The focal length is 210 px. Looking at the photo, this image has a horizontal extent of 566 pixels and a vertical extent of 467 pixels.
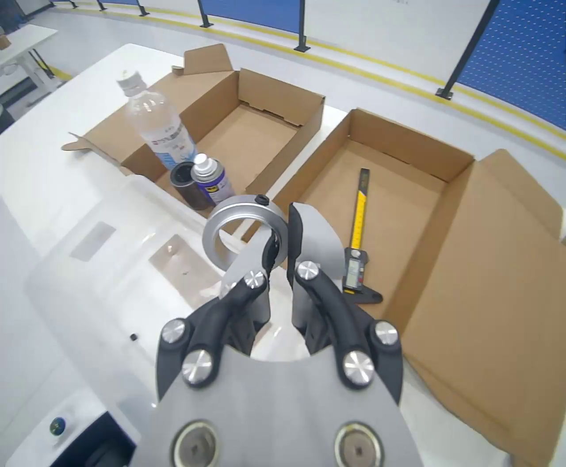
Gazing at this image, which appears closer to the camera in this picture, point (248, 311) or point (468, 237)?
point (248, 311)

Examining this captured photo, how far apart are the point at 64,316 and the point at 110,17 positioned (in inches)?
214.22

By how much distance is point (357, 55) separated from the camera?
2000 mm

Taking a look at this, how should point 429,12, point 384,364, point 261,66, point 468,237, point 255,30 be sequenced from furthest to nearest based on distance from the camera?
point 255,30
point 261,66
point 429,12
point 468,237
point 384,364

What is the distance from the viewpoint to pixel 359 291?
0.284 meters

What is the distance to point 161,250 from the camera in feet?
1.116

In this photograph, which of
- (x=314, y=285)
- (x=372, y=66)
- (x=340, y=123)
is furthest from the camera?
(x=372, y=66)

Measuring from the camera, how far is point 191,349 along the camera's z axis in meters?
0.061

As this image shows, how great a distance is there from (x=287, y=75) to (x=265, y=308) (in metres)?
2.419

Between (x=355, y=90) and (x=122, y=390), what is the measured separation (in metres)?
2.285

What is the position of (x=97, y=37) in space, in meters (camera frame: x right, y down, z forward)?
(-2.783, -2.828, 2.836)

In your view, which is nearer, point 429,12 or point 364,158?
point 364,158

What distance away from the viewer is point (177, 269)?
1.068ft

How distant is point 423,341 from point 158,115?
426 mm

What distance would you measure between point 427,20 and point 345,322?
2.417 meters

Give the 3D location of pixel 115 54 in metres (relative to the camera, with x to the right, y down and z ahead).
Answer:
(-0.572, -0.589, 0.668)

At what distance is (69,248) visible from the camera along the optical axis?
0.258m

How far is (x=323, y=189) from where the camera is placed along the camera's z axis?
37.5 centimetres

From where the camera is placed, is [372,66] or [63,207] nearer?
[63,207]

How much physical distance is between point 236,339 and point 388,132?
1.347ft

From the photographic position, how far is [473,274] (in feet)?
0.794

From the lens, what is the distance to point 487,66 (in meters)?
1.462

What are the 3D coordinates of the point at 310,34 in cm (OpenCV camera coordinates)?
(29.7, -196.0, 207.7)
